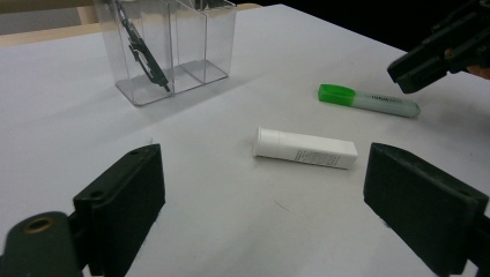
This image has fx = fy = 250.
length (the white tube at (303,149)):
0.088 m
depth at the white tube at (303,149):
0.213 m
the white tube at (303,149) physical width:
0.024 m
